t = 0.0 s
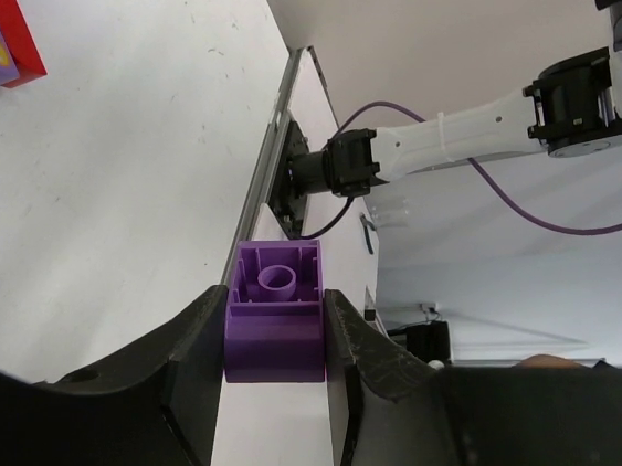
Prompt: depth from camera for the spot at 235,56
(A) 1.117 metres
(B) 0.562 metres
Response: (B)

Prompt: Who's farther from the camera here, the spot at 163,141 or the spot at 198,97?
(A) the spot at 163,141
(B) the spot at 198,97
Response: (B)

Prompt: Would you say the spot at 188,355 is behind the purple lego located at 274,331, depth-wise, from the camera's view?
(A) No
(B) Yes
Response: (A)

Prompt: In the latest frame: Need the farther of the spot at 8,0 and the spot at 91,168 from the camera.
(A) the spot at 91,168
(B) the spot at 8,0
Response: (A)

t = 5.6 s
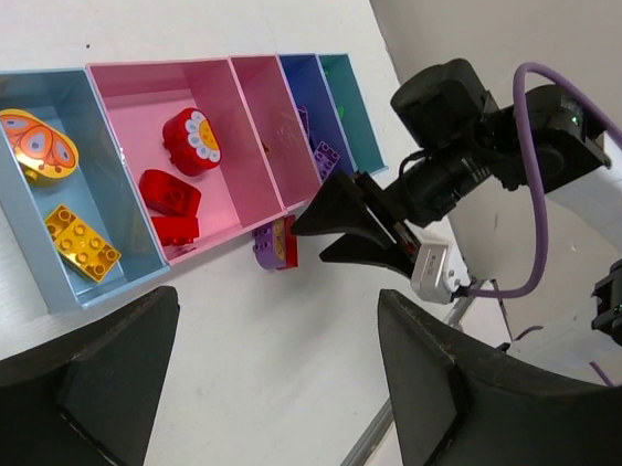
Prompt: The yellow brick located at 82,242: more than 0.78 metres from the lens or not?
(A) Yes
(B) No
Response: (B)

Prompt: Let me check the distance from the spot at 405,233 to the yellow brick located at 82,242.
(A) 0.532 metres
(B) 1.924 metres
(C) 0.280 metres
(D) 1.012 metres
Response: (C)

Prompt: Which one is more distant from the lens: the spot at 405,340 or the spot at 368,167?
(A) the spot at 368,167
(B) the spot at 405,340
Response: (A)

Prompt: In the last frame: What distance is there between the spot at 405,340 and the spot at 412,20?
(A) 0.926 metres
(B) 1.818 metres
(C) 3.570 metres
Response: (A)

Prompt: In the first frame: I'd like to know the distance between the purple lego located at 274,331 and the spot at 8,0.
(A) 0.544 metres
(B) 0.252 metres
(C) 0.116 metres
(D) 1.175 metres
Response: (B)

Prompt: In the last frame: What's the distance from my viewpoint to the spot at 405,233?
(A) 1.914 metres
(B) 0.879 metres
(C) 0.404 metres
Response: (C)

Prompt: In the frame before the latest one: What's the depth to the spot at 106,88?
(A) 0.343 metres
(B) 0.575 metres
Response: (A)

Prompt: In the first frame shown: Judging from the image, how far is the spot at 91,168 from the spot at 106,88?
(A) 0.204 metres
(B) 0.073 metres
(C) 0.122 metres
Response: (B)

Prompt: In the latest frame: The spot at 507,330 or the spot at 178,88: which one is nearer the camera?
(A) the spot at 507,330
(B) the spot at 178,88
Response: (B)

